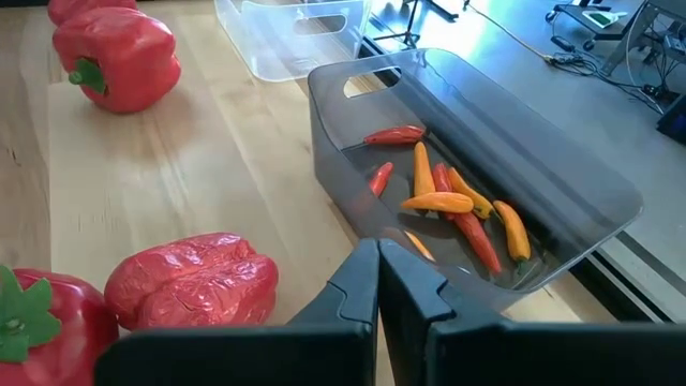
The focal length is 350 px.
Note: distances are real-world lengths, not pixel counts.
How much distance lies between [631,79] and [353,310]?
3.228 m

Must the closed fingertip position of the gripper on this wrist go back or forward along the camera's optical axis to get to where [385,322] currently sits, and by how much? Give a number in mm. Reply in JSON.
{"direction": "back", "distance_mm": 18}

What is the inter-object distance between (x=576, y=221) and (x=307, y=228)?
192mm

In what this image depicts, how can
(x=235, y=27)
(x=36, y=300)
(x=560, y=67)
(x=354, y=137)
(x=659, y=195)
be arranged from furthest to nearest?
(x=560, y=67) > (x=659, y=195) > (x=235, y=27) > (x=354, y=137) > (x=36, y=300)

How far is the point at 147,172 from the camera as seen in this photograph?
26.8 centimetres

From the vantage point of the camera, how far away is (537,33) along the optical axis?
284.5cm

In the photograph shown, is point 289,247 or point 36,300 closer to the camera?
point 36,300

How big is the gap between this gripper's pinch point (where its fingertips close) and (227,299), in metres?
0.084

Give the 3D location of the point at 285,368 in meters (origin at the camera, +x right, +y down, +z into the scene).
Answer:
(-0.007, 0.018, 0.036)

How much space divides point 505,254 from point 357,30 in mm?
280

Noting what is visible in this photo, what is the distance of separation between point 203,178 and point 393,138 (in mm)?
166

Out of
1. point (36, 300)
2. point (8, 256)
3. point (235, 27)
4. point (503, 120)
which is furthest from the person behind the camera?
point (235, 27)

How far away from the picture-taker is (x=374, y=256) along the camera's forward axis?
0.090 metres

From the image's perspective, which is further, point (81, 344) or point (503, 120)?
point (503, 120)

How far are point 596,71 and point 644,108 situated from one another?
43.8 cm

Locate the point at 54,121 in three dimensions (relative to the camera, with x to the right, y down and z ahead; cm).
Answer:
(-24.8, -6.2, 28.9)

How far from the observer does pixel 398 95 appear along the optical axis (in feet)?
1.061

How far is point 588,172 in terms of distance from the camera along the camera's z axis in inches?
9.01

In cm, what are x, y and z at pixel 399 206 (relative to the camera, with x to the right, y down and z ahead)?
(3.9, 0.8, 27.8)

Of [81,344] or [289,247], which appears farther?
[289,247]

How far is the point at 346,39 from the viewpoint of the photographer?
1.258 ft

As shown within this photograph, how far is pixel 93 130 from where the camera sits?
0.289 metres

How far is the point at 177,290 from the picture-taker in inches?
5.88

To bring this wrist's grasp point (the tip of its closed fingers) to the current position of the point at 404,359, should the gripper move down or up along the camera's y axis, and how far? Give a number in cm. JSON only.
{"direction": "down", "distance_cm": 1.7}

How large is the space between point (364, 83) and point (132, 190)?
25.4cm

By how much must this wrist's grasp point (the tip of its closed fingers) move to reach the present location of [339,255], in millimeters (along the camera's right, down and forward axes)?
(-18, 23, 134)

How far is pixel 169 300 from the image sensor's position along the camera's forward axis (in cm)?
14.6
